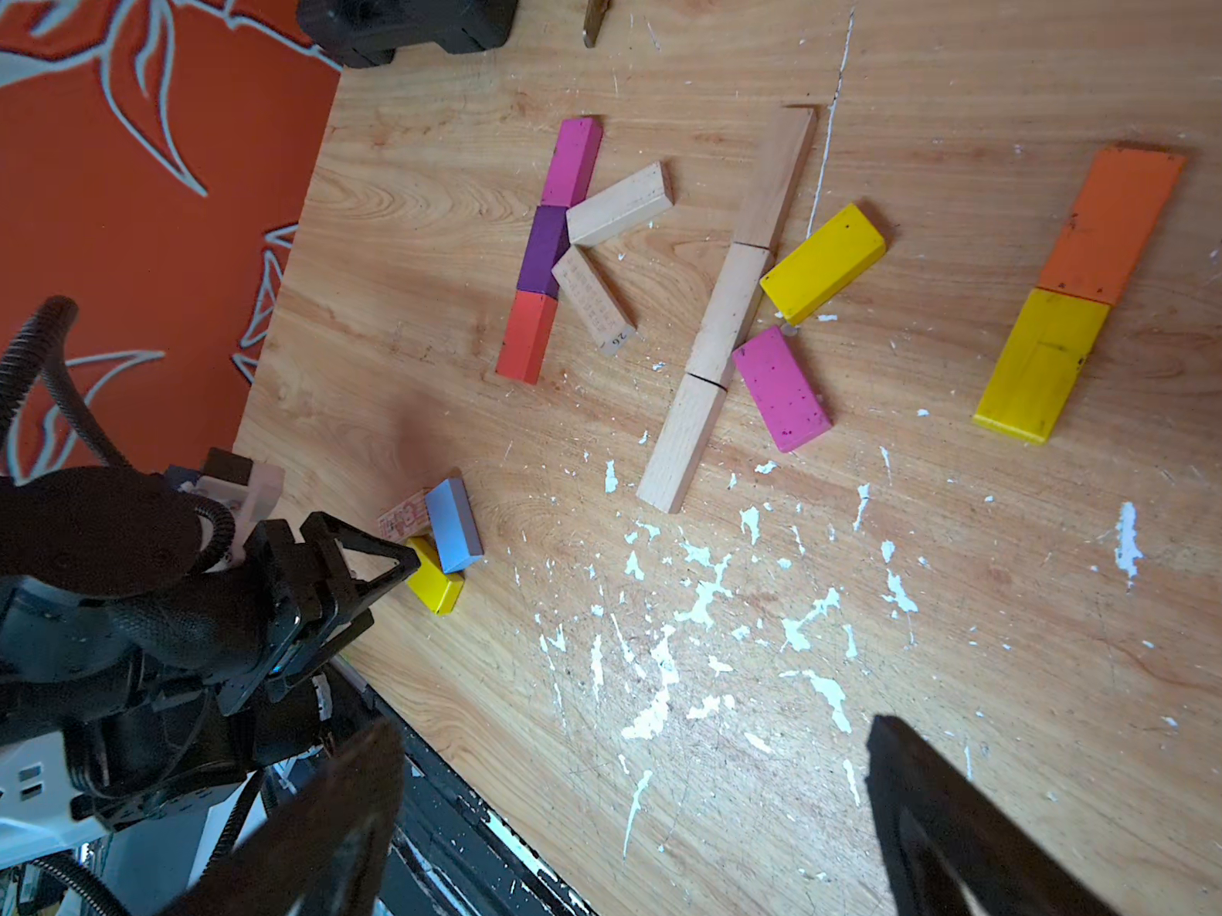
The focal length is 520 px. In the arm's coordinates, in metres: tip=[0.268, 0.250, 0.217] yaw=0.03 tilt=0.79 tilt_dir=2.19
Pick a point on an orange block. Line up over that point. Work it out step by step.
Orange block: at (1133, 178)
Going straight down, the gripper lands at: (831, 618)
Offset right in the picture ≈ 0.134 m
Offset up in the picture ≈ 0.178 m
Picture right, in the arm's axes = (cos(yaw), sin(yaw)) = (cos(0.03), sin(0.03)) = (1.000, 0.030)
Picture up, in the arm's axes = (-sin(yaw), cos(yaw)) = (-0.030, 1.000)
Move = offset right × picture right + offset up × picture up = 0.134 × (1.000, 0.030) + 0.178 × (-0.030, 1.000) = (0.129, 0.182) m
New position = tip + move = (0.268, 0.250) + (0.129, 0.182) = (0.397, 0.432) m
Distance to move = √(0.129² + 0.182²) = 0.223 m
Lined up before the move (within 0.02 m)? 0.223 ≥ 0.02, so no
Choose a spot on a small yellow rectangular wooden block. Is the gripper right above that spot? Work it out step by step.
Small yellow rectangular wooden block: at (438, 587)
Going straight down, the gripper lands at: (831, 618)
Offset right in the picture ≈ -0.276 m
Offset up in the picture ≈ 0.005 m
Picture right, in the arm's axes = (cos(yaw), sin(yaw)) = (cos(0.03), sin(0.03)) = (1.000, 0.030)
Picture up, in the arm's axes = (-sin(yaw), cos(yaw)) = (-0.030, 1.000)
Move = offset right × picture right + offset up × picture up = -0.276 × (1.000, 0.030) + 0.005 × (-0.030, 1.000) = (-0.276, -0.003) m
New position = tip + move = (0.268, 0.250) + (-0.276, -0.003) = (-0.008, 0.247) m
Distance to move = √((-0.276)² + (-0.003)²) = 0.276 m
Lined up (within 0.02 m)? 0.276 ≥ 0.02, so no
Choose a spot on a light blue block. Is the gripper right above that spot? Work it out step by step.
Light blue block: at (453, 526)
Going straight down, the gripper lands at: (831, 618)
Offset right in the picture ≈ -0.262 m
Offset up in the picture ≈ 0.047 m
Picture right, in the arm's axes = (cos(yaw), sin(yaw)) = (cos(0.03), sin(0.03)) = (1.000, 0.030)
Picture up, in the arm's axes = (-sin(yaw), cos(yaw)) = (-0.030, 1.000)
Move = offset right × picture right + offset up × picture up = -0.262 × (1.000, 0.030) + 0.047 × (-0.030, 1.000) = (-0.263, 0.039) m
New position = tip + move = (0.268, 0.250) + (-0.263, 0.039) = (0.005, 0.289) m
Distance to move = √((-0.263)² + 0.039²) = 0.266 m
Lined up (within 0.02 m)? 0.266 ≥ 0.02, so no
